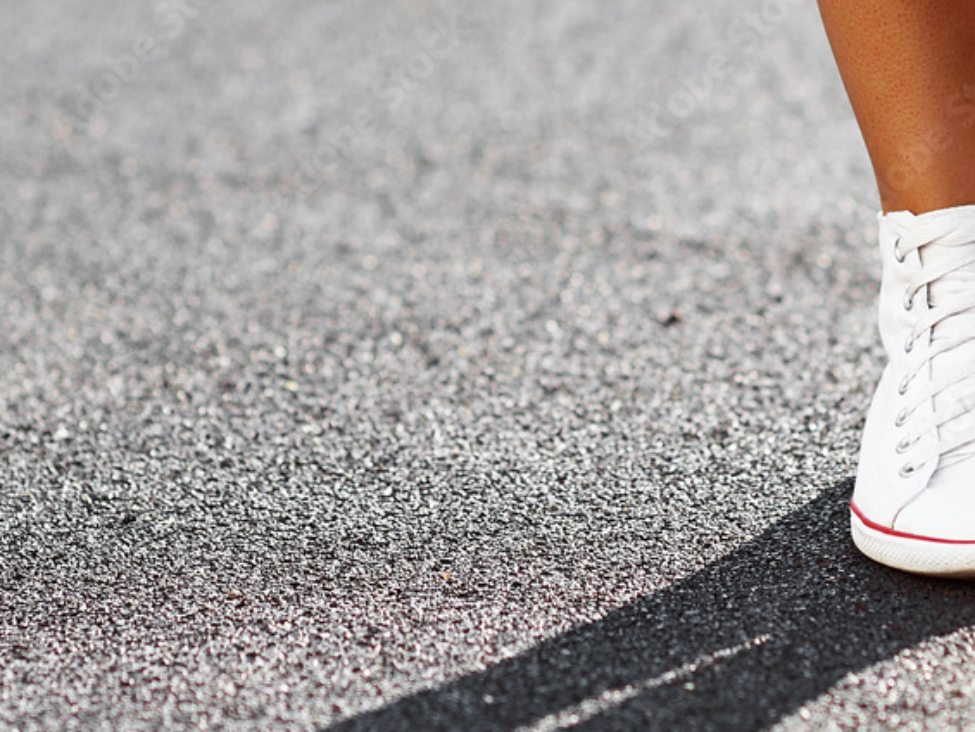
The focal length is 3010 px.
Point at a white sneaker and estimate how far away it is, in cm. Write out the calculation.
Pixel: (960, 408)
Opposite edges: (949, 208), (970, 574)
Apparent size = sqrt((970 - 949)^2 + (574 - 208)^2) = 367 px
True size: about 15.6 cm
Distance from the camera = focal length * true size / apparent size = 3010 * 15.6 / 367 = 127.9 cm
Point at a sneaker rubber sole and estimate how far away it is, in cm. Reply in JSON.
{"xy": [963, 553], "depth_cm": 124.1}
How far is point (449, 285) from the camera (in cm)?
158.2
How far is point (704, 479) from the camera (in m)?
1.36
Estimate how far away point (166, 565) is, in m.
1.28
